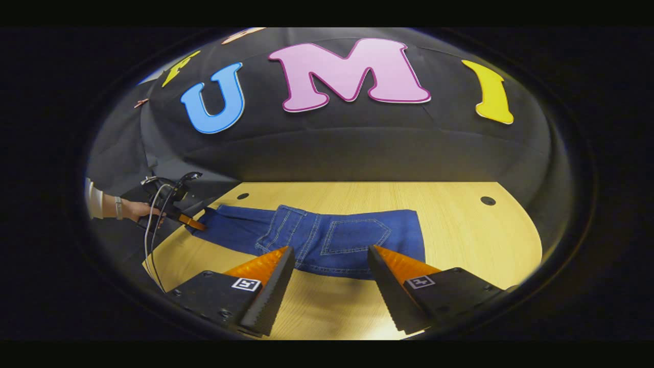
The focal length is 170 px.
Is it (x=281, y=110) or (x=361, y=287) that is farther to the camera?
(x=281, y=110)

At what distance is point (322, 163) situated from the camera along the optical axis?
53.0 cm

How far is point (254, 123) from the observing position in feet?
1.457

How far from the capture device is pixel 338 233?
0.336 m

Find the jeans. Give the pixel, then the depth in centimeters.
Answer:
(327, 237), 33.2 centimeters

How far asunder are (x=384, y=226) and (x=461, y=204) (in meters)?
0.257

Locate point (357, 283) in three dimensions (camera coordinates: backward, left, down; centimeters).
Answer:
(-23.4, -5.2, 18.8)

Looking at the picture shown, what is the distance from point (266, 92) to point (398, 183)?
0.518 m

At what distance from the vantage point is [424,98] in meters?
0.291

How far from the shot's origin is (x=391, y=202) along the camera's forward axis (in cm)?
43.6

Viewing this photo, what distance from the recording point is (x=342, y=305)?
0.200 metres

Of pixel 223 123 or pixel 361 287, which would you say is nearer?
pixel 361 287

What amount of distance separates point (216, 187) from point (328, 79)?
2.271ft

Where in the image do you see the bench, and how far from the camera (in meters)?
(460, 235), 0.262 meters

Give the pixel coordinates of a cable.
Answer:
(145, 245)

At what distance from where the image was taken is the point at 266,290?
0.246 ft

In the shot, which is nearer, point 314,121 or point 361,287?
point 361,287

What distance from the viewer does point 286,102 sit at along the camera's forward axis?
38.1 cm

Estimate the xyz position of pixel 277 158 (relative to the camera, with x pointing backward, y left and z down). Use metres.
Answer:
(-0.545, 0.179, -0.119)

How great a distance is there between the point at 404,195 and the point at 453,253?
250 millimetres
